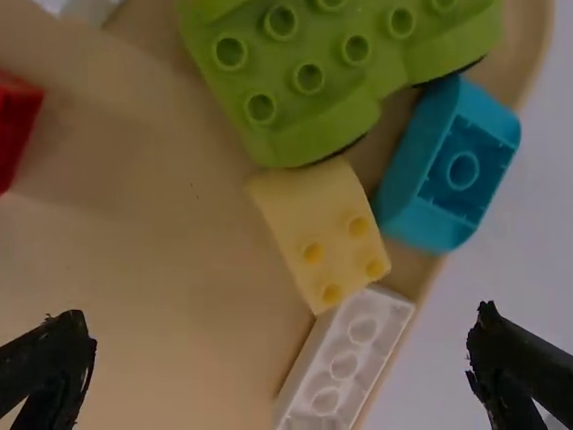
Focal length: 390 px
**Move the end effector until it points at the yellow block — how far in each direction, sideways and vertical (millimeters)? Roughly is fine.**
Right by 13 millimetres; up by 9 millimetres

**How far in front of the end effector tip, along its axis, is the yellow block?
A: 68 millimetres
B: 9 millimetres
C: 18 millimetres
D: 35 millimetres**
D

